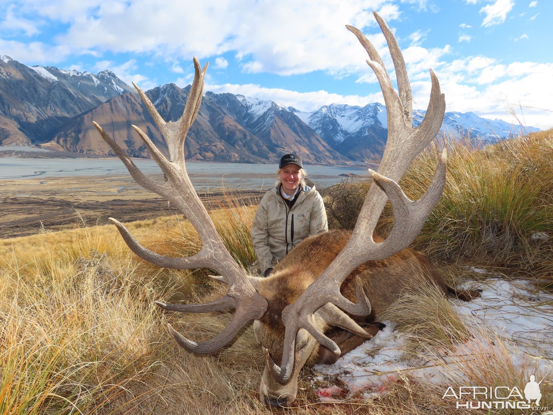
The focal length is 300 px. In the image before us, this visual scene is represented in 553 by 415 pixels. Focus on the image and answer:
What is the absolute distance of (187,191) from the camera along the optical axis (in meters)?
2.68

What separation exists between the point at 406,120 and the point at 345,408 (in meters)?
2.38

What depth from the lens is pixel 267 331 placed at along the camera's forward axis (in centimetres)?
238

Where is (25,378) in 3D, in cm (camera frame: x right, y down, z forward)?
(-186, 127, 221)

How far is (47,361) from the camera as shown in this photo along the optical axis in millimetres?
2398

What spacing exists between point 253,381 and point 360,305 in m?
1.21

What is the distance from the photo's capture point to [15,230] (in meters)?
28.8

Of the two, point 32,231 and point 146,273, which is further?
point 32,231

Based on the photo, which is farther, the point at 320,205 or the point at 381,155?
the point at 381,155

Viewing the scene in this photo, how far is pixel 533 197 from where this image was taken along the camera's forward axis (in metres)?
3.73

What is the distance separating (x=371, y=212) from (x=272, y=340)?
131 cm

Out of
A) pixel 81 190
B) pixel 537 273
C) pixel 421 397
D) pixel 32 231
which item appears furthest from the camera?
pixel 81 190

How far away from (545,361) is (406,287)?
1.22 meters

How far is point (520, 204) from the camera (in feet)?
12.1

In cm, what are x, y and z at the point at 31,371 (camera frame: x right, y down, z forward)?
(-187, 125, 228)

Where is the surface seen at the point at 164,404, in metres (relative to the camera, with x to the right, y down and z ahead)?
(-0.91, 1.61, 2.44)

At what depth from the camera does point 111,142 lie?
249cm

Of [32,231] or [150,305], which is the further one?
[32,231]

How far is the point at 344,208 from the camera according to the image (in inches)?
257

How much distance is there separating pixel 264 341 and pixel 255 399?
42 cm

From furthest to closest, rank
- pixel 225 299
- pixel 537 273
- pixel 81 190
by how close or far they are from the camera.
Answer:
1. pixel 81 190
2. pixel 537 273
3. pixel 225 299

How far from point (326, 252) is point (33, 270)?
18.6 ft

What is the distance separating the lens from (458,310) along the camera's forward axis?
9.90 ft
